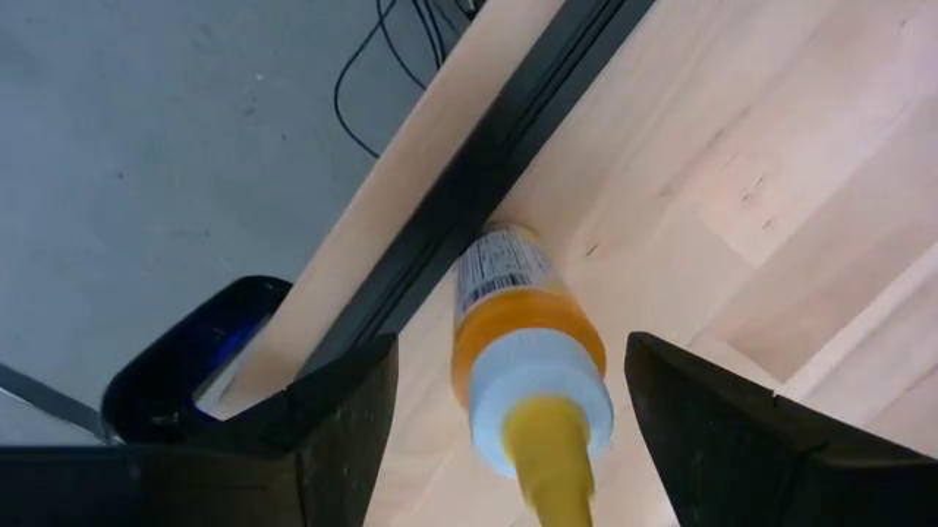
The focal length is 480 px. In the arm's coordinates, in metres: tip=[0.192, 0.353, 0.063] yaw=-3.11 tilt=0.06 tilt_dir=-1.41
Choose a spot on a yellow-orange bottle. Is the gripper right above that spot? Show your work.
Yellow-orange bottle: at (529, 353)
Where the gripper would land: (517, 350)
Error right in the image ≈ 0.000 m
Error up in the image ≈ 0.010 m
Image right, in the arm's axes = (cos(yaw), sin(yaw)) = (cos(-3.11), sin(-3.11)) = (-1.000, -0.032)
Image up, in the arm's axes = (-sin(yaw), cos(yaw)) = (0.032, -1.000)
Move = error right × image right + error up × image up = 0.000 × (-1.000, -0.032) + 0.010 × (0.032, -1.000) = (0.000, -0.010) m
New position = tip + move = (0.192, 0.353) + (0.000, -0.010) = (0.192, 0.343) m
Distance to move = √(0.000² + (-0.010)²) = 0.010 m
Lined up (within 0.02 m)? 0.010 < 0.02, so yes
